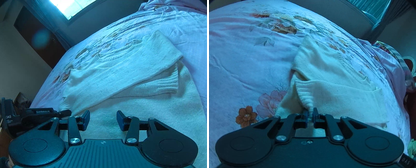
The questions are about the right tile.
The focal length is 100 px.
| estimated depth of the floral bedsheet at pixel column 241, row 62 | 15 centimetres |
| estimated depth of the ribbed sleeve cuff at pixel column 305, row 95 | 15 centimetres |
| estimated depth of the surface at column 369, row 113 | 23 centimetres |
